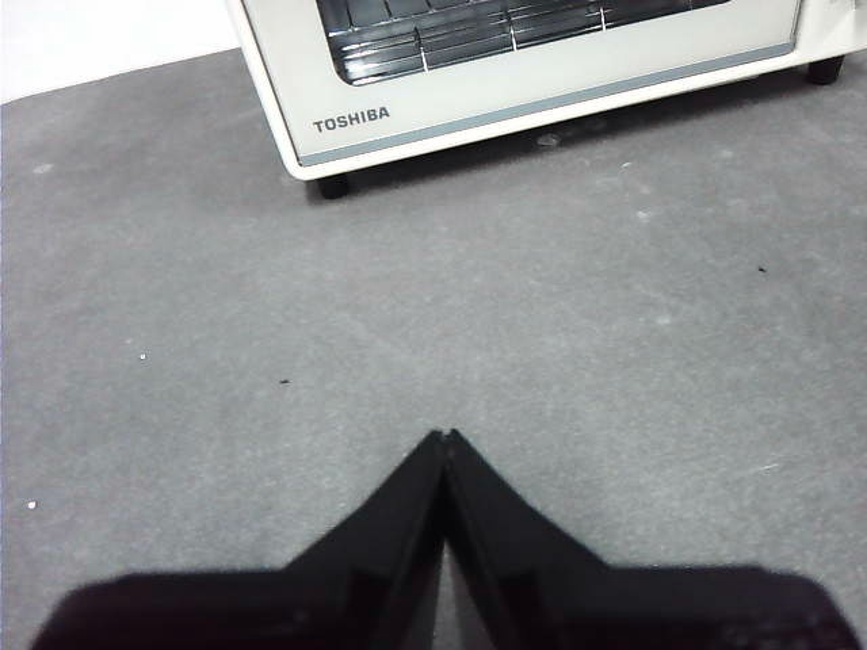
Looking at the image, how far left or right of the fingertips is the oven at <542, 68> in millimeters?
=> 54 mm right
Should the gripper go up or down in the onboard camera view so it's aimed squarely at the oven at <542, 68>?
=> Up
